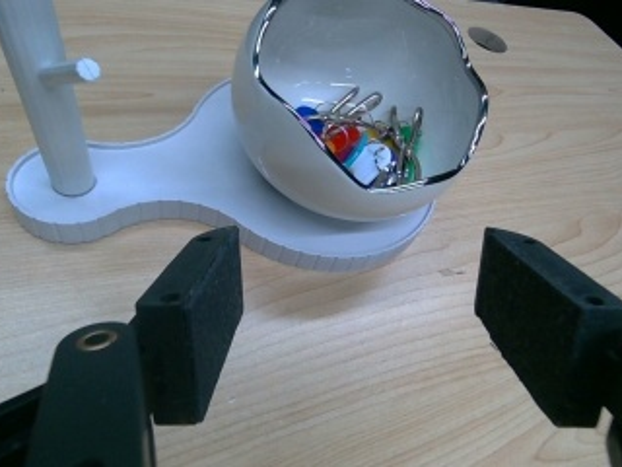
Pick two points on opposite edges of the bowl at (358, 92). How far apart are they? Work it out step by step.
Actual size ≈ 13.4 cm
Edges: (234, 110), (486, 110)
Apparent size = 486 - 234 = 252 px
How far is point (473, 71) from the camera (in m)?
0.23
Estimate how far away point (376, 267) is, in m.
0.25
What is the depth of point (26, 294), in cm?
19.2
